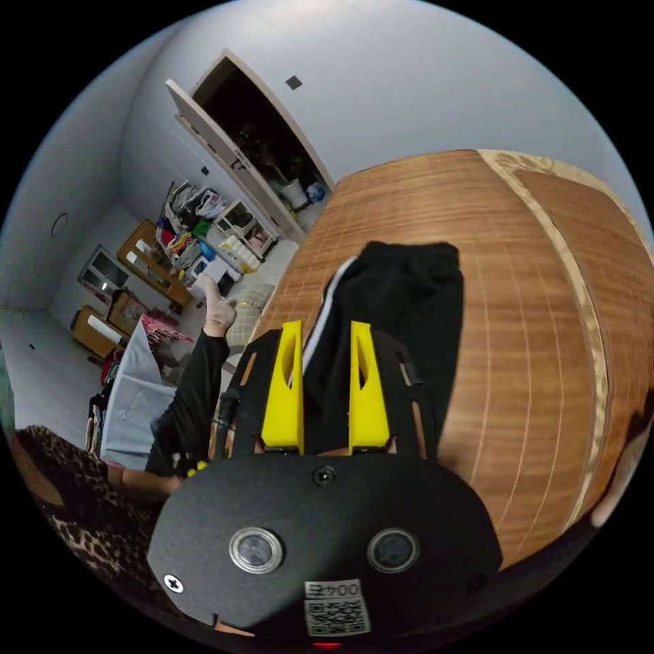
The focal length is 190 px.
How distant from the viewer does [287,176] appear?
2.583 metres

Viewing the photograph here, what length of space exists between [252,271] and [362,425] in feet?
8.861

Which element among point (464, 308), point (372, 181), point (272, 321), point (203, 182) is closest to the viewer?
point (464, 308)

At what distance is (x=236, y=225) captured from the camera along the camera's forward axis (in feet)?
6.618

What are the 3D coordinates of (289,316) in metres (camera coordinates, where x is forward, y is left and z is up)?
(0.512, 0.109, 0.044)

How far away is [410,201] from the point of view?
0.512m

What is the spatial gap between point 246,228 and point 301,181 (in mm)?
1508

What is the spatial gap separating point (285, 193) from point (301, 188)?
0.948 ft

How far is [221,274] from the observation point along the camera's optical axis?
2.261 m

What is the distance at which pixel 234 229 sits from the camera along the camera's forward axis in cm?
200.9

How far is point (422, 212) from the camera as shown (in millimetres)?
461

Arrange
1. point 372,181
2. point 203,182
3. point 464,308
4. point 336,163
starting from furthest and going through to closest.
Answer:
point 203,182 > point 336,163 > point 372,181 > point 464,308

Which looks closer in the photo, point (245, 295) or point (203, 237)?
point (245, 295)

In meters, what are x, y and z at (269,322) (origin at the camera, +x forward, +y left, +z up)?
(0.549, 0.179, 0.030)

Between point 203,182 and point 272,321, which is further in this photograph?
point 203,182

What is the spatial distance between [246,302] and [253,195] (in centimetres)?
194.8

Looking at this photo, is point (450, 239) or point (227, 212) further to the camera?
point (227, 212)

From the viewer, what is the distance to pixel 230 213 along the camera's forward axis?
192.3 cm

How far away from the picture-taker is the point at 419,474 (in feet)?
0.144

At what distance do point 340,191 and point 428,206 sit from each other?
1.778 feet

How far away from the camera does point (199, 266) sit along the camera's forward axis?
6.662ft

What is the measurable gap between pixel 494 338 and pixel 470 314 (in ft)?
0.206

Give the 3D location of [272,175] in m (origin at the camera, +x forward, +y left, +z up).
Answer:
(2.469, 0.963, 2.619)
